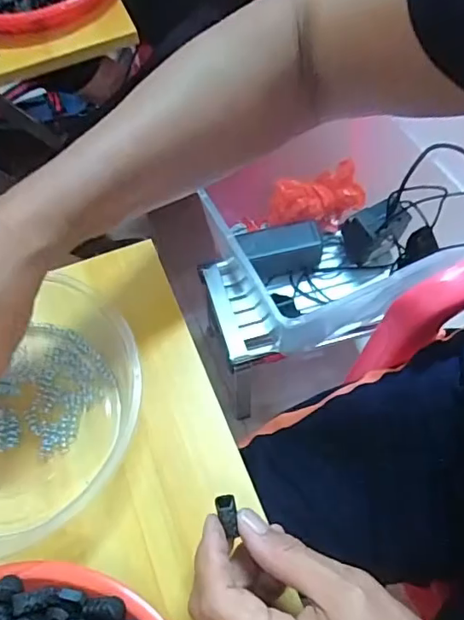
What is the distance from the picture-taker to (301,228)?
756mm

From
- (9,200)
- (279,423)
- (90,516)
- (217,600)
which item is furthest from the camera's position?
(279,423)

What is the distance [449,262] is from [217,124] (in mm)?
407

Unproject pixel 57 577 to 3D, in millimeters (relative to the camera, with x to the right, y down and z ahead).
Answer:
(-93, 143, 251)

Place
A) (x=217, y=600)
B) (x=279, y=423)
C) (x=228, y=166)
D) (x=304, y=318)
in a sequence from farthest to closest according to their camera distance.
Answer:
(x=304, y=318) → (x=279, y=423) → (x=228, y=166) → (x=217, y=600)

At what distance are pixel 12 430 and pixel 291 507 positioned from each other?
0.25 metres

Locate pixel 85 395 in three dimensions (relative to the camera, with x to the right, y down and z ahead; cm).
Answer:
(-9.9, 5.9, 33.0)

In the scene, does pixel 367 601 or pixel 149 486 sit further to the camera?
pixel 149 486

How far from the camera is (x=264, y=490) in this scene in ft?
1.47

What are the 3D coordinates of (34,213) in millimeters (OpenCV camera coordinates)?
(-100, -48, 254)

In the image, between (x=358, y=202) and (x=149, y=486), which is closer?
(x=149, y=486)

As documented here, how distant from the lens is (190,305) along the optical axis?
37.16 inches

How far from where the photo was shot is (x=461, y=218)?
0.77m

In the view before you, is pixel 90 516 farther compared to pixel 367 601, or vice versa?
pixel 90 516

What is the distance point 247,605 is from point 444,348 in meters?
0.34

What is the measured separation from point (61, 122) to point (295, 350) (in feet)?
2.52

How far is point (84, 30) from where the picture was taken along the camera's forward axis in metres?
0.62

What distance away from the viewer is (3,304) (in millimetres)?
251

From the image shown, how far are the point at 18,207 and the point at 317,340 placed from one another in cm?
52.0

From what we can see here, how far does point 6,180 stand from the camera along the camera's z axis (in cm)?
90.4

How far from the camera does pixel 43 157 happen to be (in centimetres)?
110.1

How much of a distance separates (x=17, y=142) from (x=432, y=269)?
87.6cm

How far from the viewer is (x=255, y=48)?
1.000 ft
